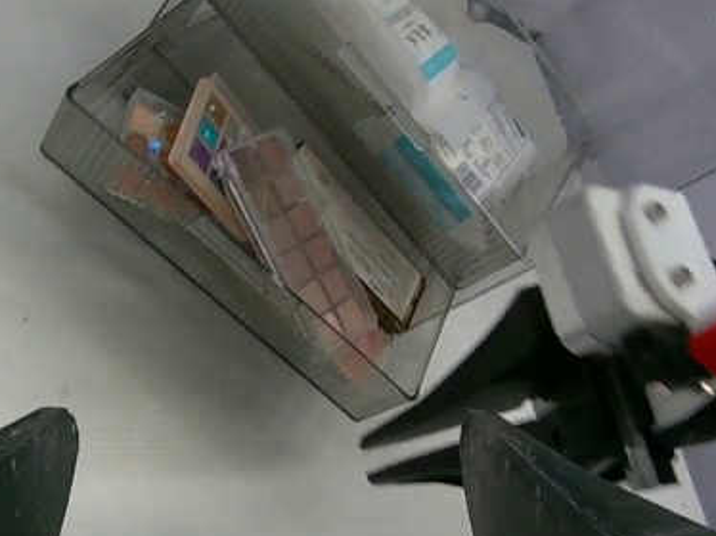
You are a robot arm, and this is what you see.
Which is nearer to bumping into the bottom border of the picture: the pinkish palette @ (150,146) or the long beige-brown palette @ (326,259)?

the long beige-brown palette

Suppose wrapping paper unrolled sideways across the frame reached the multicolour square palette @ (207,133) first and the long beige-brown palette @ (326,259) second. Which edge, right or left, did it start at?

left

If the multicolour square palette @ (207,133) were moved farther out on its current side of the gripper, which way would it go in the image, left or right?

left

Scrolling through this picture from its upper end, which of the long beige-brown palette @ (326,259) or the multicolour square palette @ (207,133) do you come across first?

the multicolour square palette

Looking at this photo, which side of the pinkish palette @ (150,146) holds the long beige-brown palette @ (326,259), right or left?

right

